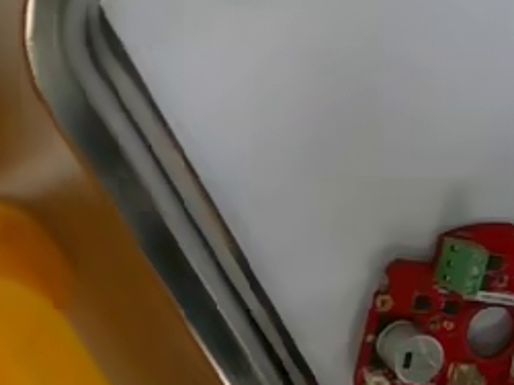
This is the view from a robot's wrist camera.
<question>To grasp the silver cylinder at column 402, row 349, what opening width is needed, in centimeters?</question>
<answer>2.1 cm</answer>
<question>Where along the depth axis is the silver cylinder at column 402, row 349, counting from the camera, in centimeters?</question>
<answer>24.6 cm</answer>
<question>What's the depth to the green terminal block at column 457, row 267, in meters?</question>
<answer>0.257 m</answer>
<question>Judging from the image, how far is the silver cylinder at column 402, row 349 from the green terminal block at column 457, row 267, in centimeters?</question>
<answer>3.3 cm</answer>
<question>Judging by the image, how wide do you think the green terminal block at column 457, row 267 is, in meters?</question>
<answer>0.015 m</answer>
